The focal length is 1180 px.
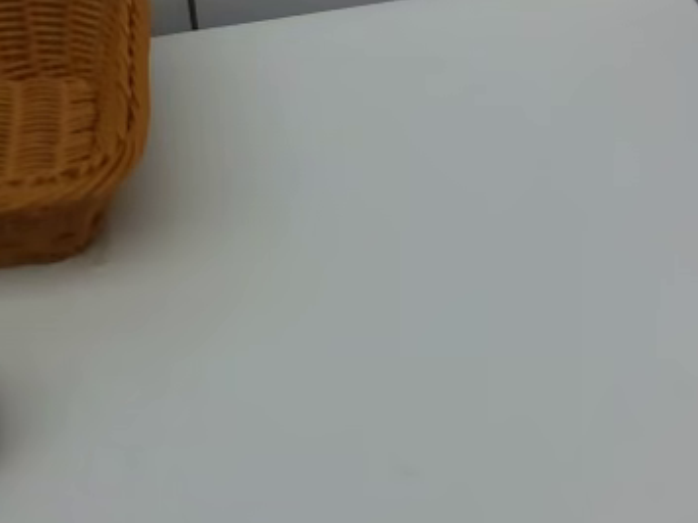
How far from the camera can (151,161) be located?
0.61m

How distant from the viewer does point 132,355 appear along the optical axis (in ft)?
1.68

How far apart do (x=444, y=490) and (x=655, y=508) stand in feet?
0.25

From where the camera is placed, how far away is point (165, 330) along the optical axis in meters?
0.52

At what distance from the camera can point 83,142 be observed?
0.61 metres

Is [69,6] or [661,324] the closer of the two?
[661,324]

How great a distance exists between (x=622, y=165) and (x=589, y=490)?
0.654ft

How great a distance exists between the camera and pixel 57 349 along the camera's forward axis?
515 millimetres

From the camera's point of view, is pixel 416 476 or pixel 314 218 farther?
pixel 314 218

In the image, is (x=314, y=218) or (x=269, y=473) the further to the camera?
(x=314, y=218)

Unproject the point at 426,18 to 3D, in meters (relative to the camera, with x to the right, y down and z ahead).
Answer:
(0.044, -0.140, 0.703)

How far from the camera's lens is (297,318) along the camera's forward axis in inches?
20.76

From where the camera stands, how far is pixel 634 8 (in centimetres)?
70.2

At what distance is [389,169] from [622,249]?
0.397 feet

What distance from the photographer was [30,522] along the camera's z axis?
0.45 metres

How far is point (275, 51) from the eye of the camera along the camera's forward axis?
2.237ft

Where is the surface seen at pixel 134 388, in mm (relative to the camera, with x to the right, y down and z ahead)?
(-92, 54, 497)

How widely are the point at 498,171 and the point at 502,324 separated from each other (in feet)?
0.35

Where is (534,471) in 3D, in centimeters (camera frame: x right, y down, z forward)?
(7.2, 8.2, 46.5)

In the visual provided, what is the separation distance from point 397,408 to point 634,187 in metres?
0.18

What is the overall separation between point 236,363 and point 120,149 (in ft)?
0.35
